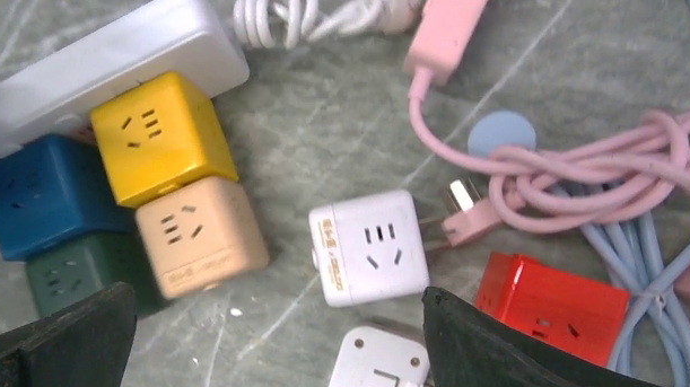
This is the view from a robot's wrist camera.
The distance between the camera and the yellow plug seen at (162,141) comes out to two hundred seventy-two millimetres.
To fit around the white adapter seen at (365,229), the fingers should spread fifty-eight millimetres.
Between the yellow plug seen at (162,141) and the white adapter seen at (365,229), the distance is one hundred twenty-two millimetres.
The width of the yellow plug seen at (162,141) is seventy-two millimetres.
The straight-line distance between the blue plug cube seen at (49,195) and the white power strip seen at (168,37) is one hundred thirteen millimetres.
